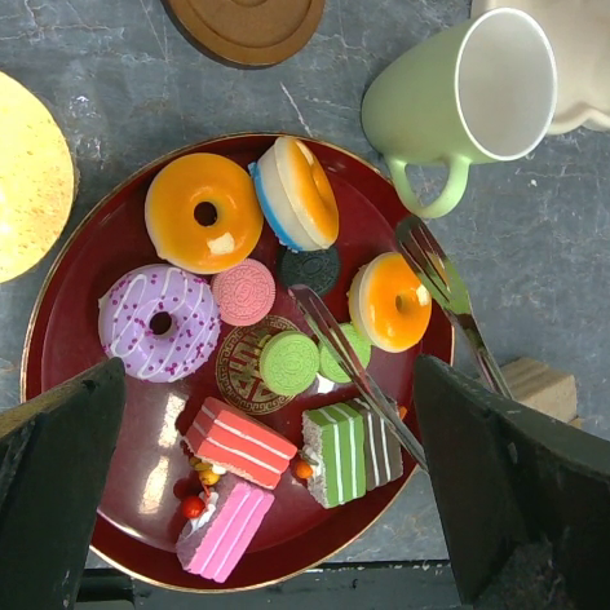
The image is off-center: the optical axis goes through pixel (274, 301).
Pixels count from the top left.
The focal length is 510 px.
> In the camera's frame, with x right, y down, z forward, what is the (x, y, z) position of the red cake slice in millimetres?
(-28, 85, 313)
> Find x, y, z, in millimetres, such that the pale-green mug is at the fingertip point plus (x, y, z) along the camera axes x right, y down, z forward.
(90, -123, 147)
